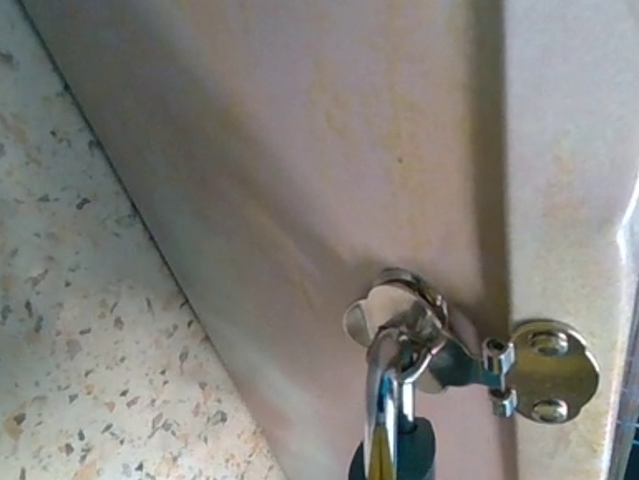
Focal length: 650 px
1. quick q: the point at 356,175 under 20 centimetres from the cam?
Yes.
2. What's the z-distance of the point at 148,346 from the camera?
Around 13.0 centimetres.
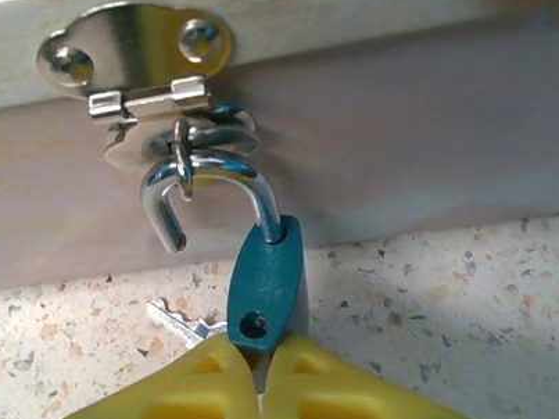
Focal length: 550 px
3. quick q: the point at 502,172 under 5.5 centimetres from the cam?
No.
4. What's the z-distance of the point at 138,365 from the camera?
Around 12.7 centimetres.
